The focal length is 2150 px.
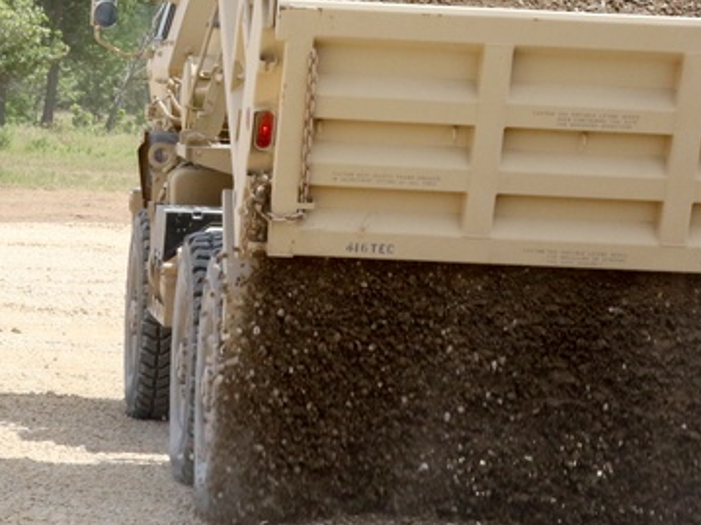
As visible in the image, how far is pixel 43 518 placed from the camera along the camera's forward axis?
318 inches

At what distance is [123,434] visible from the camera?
10.4m

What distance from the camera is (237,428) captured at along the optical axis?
7.24 metres

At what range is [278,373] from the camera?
720cm

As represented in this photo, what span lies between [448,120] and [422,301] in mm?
682

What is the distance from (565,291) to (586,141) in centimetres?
55

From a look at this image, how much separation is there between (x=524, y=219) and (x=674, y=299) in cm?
62

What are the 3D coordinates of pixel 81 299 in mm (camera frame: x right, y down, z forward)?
(-2066, 288, 16481)

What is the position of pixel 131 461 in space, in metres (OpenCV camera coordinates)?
(-0.96, 0.88, 9.52)

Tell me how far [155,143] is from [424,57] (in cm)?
395

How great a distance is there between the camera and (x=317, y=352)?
7182 mm

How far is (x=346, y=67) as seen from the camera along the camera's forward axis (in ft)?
22.0

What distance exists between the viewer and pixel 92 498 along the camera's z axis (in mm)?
8501

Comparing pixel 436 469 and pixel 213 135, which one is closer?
pixel 436 469

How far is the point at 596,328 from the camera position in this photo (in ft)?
23.8

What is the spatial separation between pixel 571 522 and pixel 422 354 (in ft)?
2.47

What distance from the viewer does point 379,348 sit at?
23.6 feet

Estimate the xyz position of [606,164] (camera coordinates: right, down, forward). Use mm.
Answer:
(815, -314, 6984)

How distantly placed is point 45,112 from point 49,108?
8.4 inches
